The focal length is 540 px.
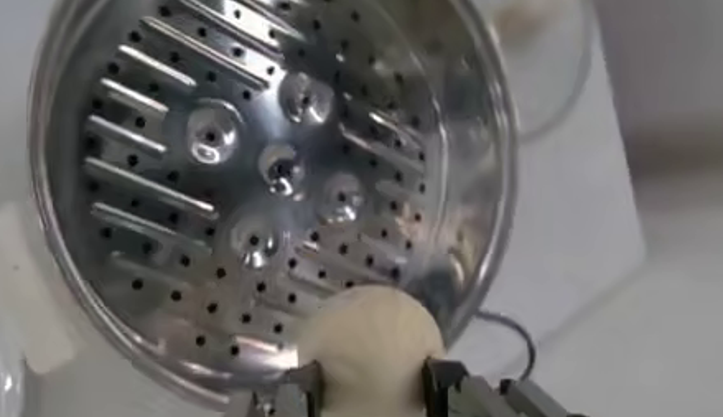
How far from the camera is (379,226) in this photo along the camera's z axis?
0.410 metres

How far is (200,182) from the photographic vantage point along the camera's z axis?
347mm

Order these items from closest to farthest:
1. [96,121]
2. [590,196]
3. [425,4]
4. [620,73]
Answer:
[96,121]
[425,4]
[590,196]
[620,73]

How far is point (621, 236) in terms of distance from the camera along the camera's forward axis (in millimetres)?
760

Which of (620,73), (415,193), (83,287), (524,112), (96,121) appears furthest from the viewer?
(620,73)

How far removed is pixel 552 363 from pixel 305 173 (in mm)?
410

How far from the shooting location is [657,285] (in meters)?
0.707

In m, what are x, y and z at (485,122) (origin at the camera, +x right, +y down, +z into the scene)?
(0.087, -0.060, 0.392)

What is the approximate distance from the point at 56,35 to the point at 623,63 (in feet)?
3.149

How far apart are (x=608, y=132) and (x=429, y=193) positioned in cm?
42.2

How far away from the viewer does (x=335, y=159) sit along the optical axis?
0.393m

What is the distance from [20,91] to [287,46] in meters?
0.225

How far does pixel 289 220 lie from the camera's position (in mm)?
375

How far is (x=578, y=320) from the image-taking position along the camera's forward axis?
69.3 cm

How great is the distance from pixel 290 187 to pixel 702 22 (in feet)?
2.574

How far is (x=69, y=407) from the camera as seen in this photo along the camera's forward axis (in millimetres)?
441

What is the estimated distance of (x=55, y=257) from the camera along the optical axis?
24.8 cm

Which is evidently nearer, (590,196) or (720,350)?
(720,350)

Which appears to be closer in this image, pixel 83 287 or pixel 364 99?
pixel 83 287

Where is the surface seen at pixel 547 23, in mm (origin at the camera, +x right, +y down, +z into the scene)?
(221, -218, 668)

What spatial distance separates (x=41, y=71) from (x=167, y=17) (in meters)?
0.108

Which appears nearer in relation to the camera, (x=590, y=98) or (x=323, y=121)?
(x=323, y=121)

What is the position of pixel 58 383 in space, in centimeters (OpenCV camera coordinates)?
(-25.5, 14.6, 43.7)
